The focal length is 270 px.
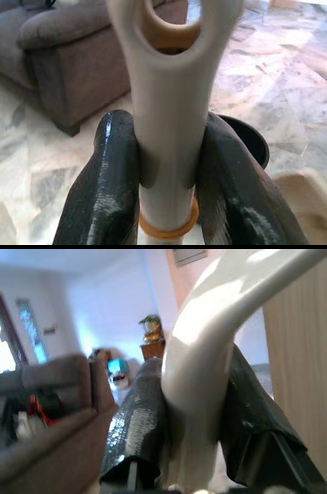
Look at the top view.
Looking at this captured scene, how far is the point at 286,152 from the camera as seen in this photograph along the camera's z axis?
1.169 m

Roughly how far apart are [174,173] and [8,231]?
99.9 cm

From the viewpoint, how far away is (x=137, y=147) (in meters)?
0.079

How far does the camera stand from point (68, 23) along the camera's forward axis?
2.937 ft

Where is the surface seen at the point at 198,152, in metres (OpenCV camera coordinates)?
(0.010, 0.009, 0.083)

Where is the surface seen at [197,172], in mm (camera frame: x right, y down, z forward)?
(11, 16, 90)

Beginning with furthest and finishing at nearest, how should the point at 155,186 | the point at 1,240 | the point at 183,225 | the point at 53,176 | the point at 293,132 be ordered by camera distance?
the point at 293,132
the point at 53,176
the point at 1,240
the point at 183,225
the point at 155,186

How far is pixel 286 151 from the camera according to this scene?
1176 millimetres

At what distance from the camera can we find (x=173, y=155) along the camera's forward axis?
78 mm

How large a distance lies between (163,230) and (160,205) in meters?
0.018

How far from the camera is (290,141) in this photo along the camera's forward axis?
4.022 feet

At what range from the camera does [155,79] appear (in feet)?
0.204

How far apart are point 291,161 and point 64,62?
95.4cm

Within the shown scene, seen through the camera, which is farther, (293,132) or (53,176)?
(293,132)

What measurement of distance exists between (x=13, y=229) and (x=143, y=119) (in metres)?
1.006

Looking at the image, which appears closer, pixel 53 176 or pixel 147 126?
pixel 147 126

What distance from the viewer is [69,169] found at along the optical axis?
1077 millimetres

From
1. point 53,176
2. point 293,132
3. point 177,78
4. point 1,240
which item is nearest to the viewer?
point 177,78

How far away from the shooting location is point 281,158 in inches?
45.01

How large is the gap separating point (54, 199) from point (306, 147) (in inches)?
40.81

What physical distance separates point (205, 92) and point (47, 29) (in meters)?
0.937

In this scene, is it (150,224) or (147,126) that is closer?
(147,126)

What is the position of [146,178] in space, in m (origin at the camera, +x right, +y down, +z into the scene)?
(-0.005, 0.017, 0.087)
